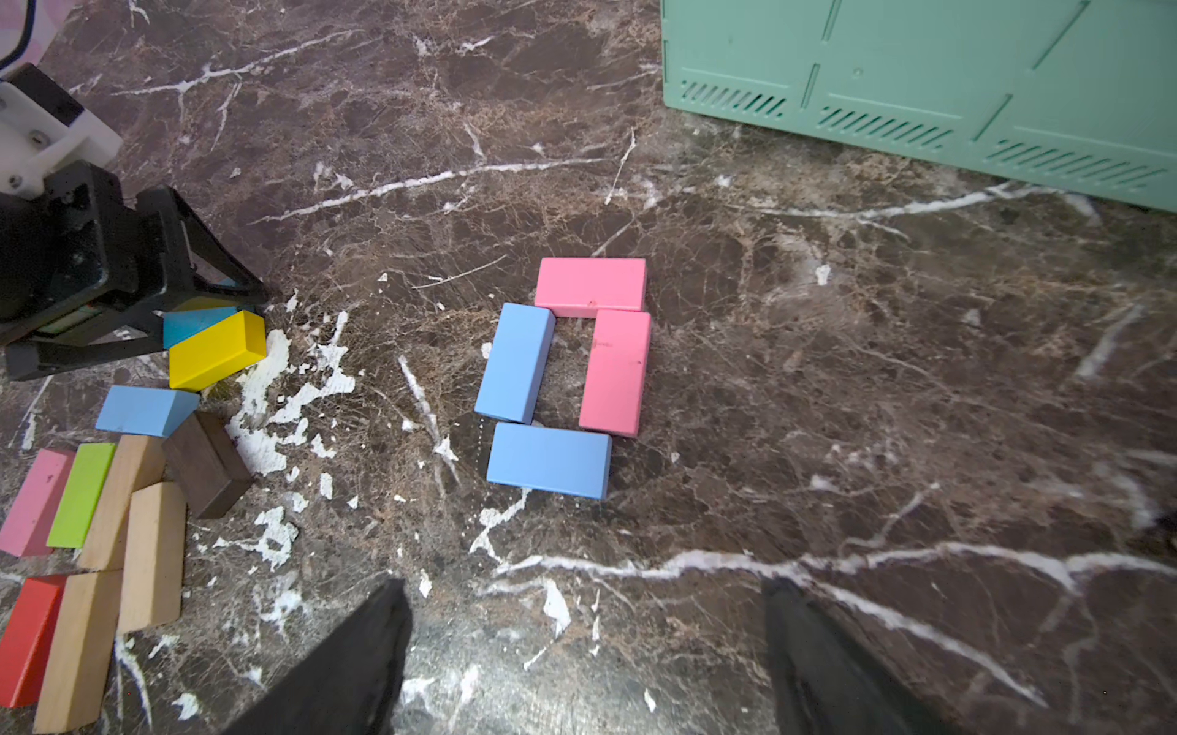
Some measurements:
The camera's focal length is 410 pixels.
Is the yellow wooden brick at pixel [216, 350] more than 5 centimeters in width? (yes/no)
no
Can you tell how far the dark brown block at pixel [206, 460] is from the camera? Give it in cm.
~24.9 centimeters
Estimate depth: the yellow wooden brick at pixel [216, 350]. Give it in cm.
~27.2 centimeters
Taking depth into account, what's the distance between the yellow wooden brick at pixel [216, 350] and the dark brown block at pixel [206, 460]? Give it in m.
~0.069 meters
